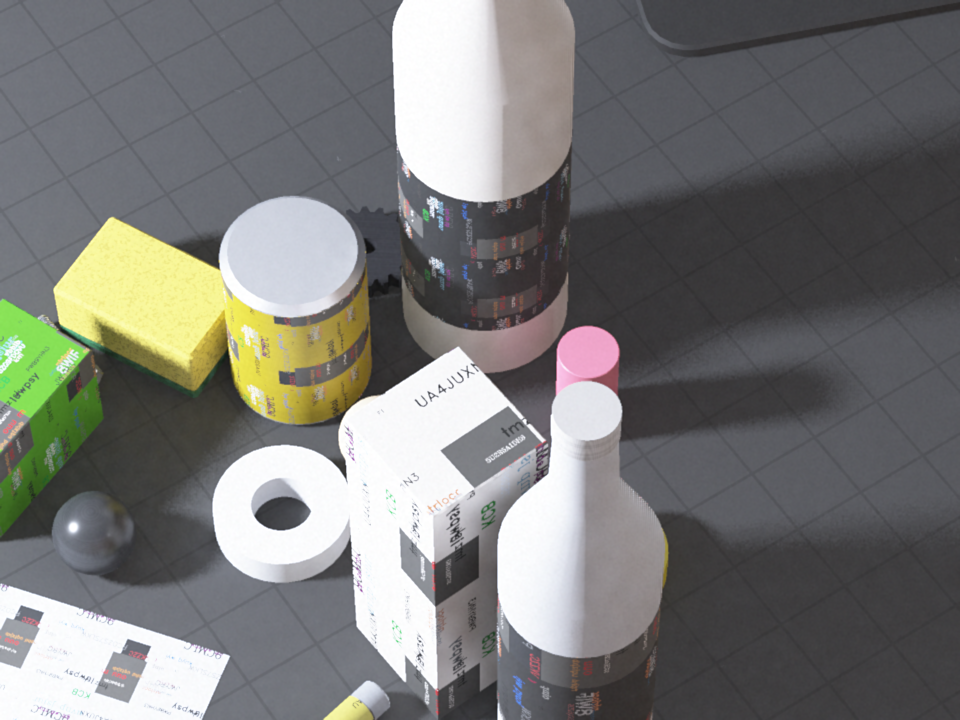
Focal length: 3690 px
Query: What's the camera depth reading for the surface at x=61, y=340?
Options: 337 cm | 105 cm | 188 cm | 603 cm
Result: 188 cm
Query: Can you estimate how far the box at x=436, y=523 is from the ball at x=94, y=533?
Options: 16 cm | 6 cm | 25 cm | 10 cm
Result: 25 cm
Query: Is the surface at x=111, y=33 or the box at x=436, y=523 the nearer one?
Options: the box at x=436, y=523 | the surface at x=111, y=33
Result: the box at x=436, y=523
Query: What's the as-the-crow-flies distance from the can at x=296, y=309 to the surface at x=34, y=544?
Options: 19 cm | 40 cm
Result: 19 cm
